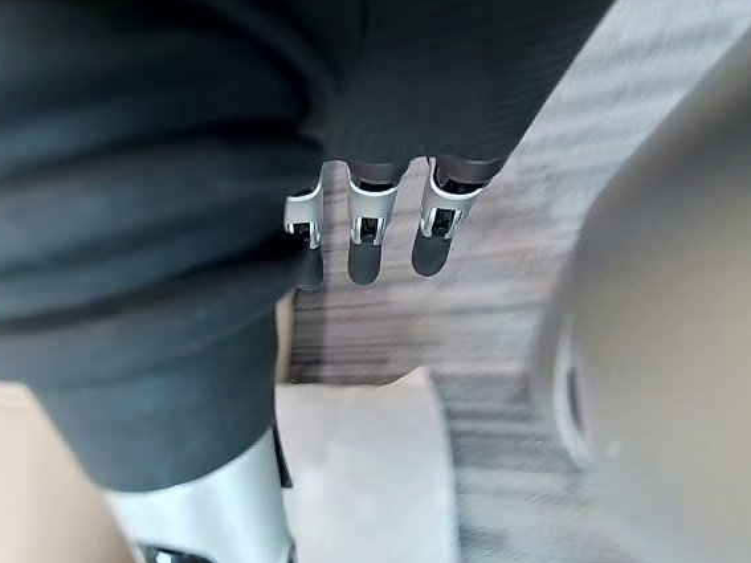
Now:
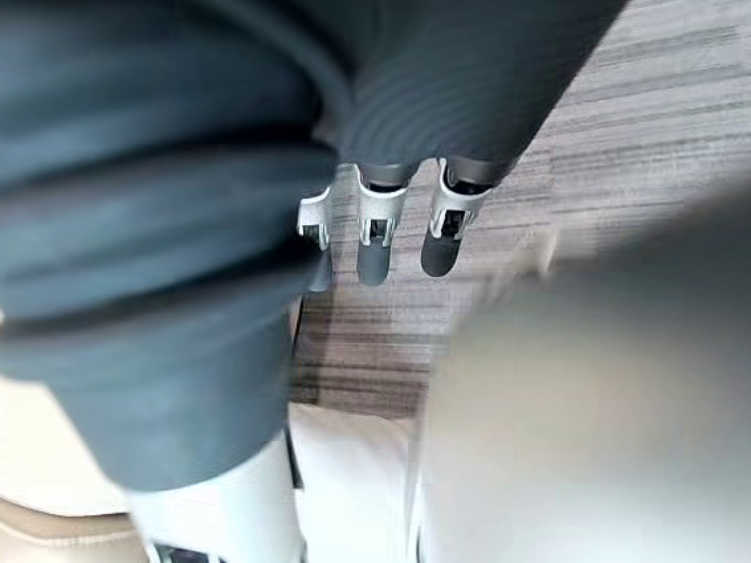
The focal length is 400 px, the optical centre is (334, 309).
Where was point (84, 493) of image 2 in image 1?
out of view
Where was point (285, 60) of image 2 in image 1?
on the gripper
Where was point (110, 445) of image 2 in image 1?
on the gripper
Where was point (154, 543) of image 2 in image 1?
on the gripper
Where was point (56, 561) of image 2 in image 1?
out of view
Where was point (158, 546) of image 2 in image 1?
on the gripper
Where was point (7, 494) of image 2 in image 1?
out of view
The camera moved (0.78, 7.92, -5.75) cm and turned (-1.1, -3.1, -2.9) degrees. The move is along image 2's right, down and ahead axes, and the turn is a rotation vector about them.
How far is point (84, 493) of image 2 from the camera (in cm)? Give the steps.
In image 1: out of view, so can't triangulate
Estimated depth ≈ 36.1 cm
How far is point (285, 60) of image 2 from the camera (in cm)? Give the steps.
In image 1: it moves with the camera, so can't triangulate
Estimated depth ≈ 4.7 cm
